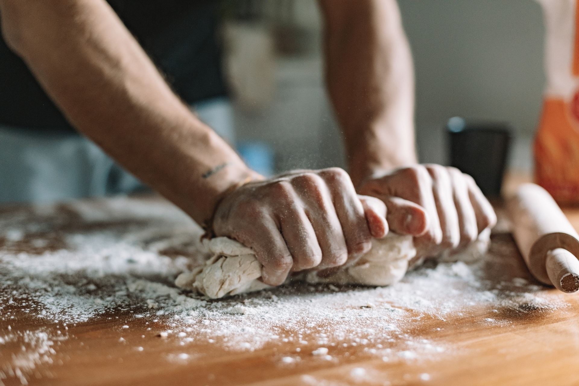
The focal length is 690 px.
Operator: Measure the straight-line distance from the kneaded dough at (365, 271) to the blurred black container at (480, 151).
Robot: 12.3 in
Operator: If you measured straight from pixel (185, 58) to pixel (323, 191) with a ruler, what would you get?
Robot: 16.7 in
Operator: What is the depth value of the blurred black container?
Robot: 27.4 in
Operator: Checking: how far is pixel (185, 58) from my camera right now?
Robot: 31.0 in
